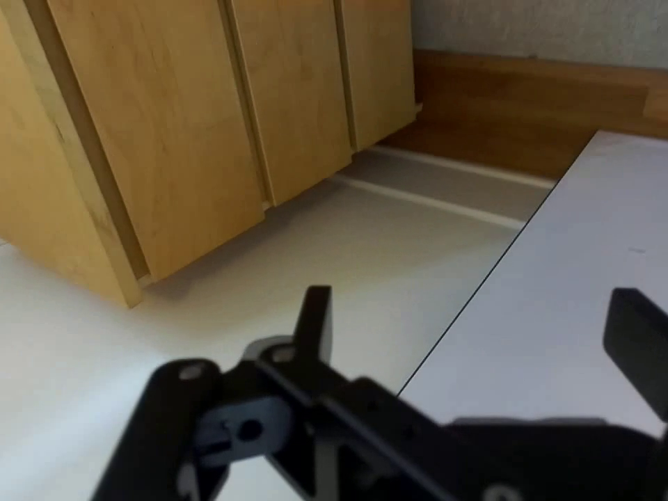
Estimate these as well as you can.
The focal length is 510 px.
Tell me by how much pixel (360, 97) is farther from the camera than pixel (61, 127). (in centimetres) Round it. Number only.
36
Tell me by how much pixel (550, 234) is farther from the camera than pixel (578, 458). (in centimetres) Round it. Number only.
66
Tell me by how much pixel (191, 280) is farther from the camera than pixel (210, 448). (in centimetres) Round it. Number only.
71
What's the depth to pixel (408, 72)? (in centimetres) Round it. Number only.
103
